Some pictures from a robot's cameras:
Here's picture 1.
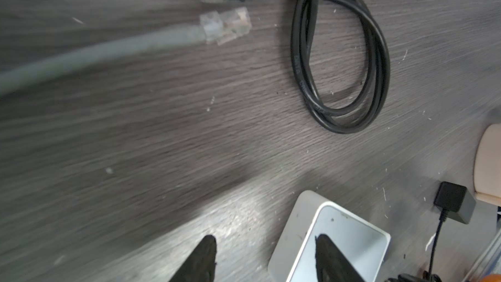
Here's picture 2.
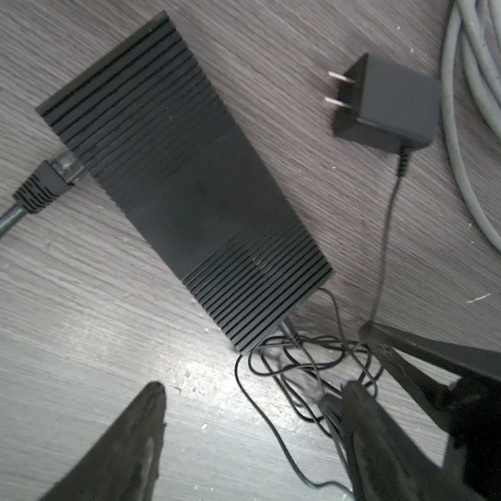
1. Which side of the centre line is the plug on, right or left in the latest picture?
right
